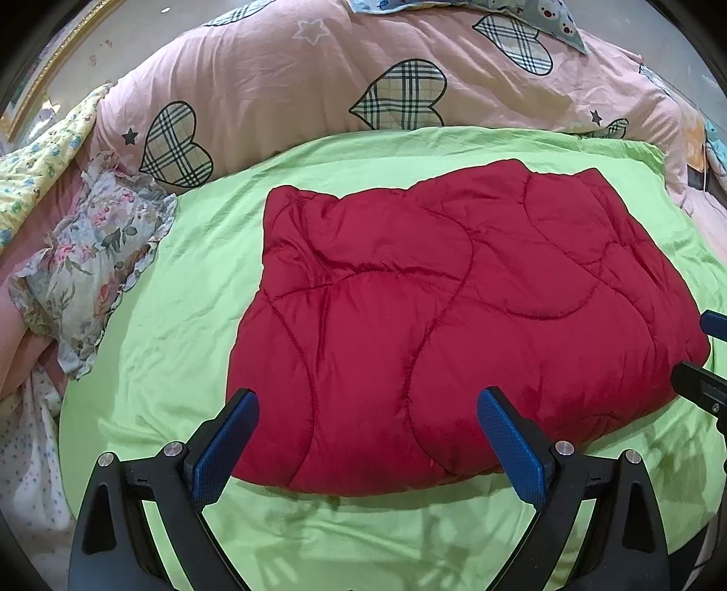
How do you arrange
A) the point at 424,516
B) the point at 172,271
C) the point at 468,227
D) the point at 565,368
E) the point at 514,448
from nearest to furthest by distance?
the point at 514,448, the point at 565,368, the point at 424,516, the point at 468,227, the point at 172,271

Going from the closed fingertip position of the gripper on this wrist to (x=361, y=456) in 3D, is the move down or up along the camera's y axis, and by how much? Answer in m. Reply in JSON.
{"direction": "down", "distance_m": 0.055}

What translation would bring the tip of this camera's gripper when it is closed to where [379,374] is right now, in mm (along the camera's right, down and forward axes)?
(10, 6, 31)

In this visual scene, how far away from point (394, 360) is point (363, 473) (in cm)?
7.4

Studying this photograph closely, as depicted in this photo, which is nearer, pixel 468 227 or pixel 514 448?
pixel 514 448

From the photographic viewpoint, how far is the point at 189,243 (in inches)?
17.37

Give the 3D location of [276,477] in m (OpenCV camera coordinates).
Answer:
(-0.062, 0.124, 0.168)

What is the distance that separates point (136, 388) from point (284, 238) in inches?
12.29

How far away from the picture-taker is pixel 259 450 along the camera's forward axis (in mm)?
166

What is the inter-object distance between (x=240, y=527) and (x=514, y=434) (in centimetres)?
26.2

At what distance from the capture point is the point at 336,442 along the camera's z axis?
15.2 centimetres

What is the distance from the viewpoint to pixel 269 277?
0.728 feet

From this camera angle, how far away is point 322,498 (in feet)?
0.65

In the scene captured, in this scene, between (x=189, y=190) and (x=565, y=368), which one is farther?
(x=189, y=190)

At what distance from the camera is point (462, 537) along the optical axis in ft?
0.53

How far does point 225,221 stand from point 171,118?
0.28 m

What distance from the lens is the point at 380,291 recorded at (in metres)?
0.20

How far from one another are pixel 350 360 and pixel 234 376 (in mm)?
89

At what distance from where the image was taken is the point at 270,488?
0.672 feet

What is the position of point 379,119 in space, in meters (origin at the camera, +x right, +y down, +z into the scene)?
(0.033, -0.366, 0.467)

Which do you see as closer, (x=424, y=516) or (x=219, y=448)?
(x=219, y=448)

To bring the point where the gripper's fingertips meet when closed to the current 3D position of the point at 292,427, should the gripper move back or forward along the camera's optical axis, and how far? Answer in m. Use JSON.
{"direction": "forward", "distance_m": 0.030}

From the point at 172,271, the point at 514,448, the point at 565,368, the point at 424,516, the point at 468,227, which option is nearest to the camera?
the point at 514,448

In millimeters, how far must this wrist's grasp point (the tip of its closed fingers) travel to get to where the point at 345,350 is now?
45

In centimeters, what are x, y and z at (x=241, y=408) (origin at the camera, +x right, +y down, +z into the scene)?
(-4.6, 3.9, 9.5)

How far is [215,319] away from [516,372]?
0.35m

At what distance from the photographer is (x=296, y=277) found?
22.1cm
